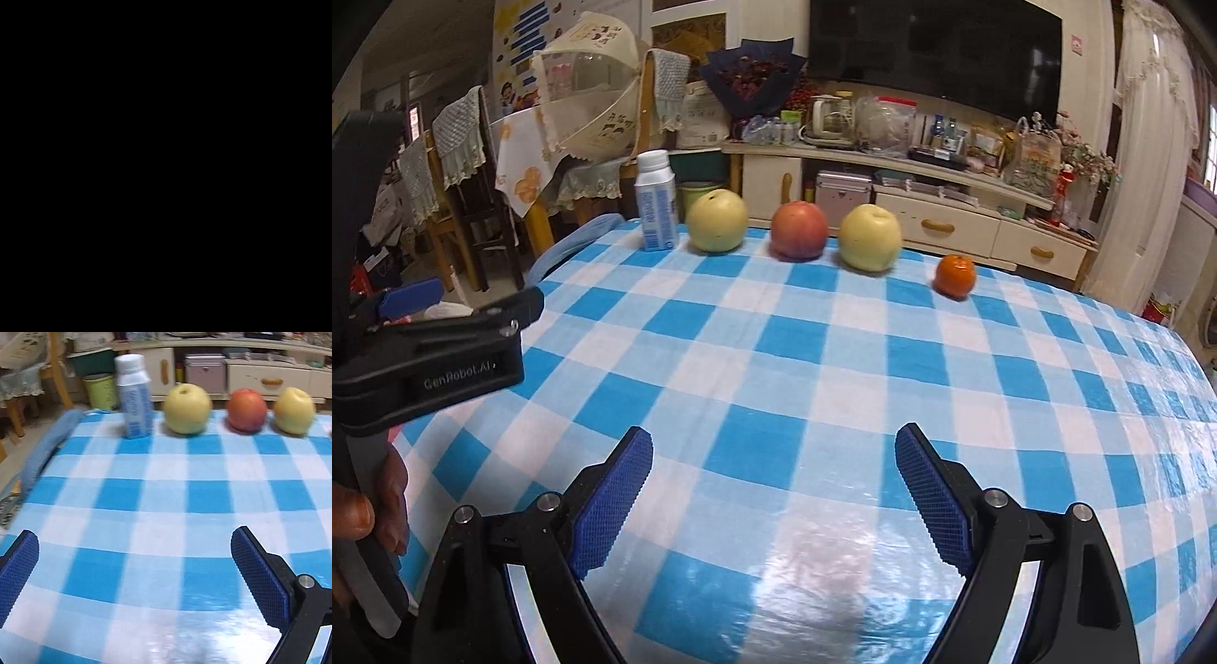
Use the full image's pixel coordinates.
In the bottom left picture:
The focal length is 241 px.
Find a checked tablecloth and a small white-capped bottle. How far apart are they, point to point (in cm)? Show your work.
Checked tablecloth: pixel (137, 498), depth ≈ 29.5 cm
Small white-capped bottle: pixel (134, 396), depth ≈ 35.9 cm
Difference in the image plane ≈ 14.6 cm
Depth difference = 35.9 - 29.5 = 6.4 cm
Total distance = √(difference in the image plane² + depth difference²) = √(14.6² + 6.4²) = 15.9 cm
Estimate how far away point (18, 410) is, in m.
1.49
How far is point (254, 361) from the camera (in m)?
1.17
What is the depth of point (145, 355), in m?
1.26
